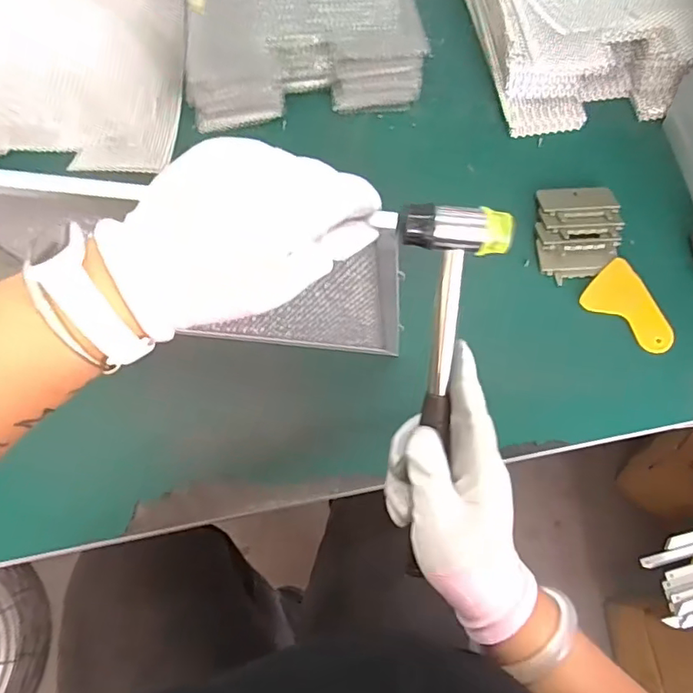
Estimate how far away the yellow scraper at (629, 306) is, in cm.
56.8
